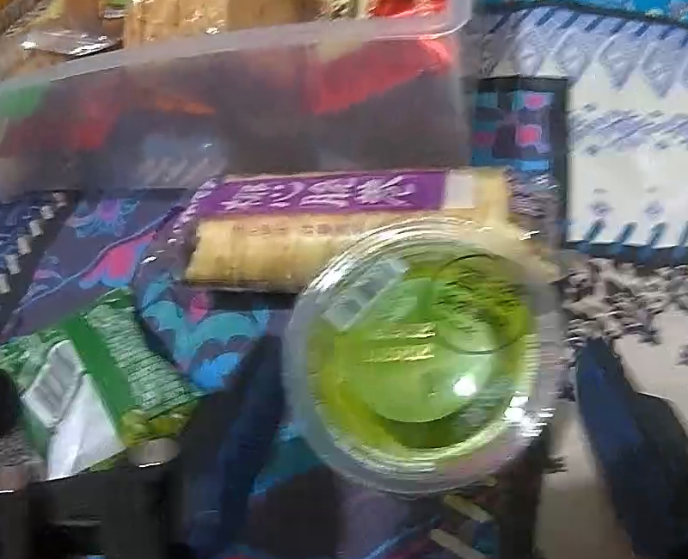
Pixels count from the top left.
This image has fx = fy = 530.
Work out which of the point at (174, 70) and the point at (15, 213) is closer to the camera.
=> The point at (174, 70).
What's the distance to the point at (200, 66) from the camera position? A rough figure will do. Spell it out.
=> Thirteen centimetres.
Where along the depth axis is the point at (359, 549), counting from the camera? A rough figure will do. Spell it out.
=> Eleven centimetres.
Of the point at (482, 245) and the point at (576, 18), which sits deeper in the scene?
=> The point at (576, 18).
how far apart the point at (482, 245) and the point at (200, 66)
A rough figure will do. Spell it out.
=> Nine centimetres.
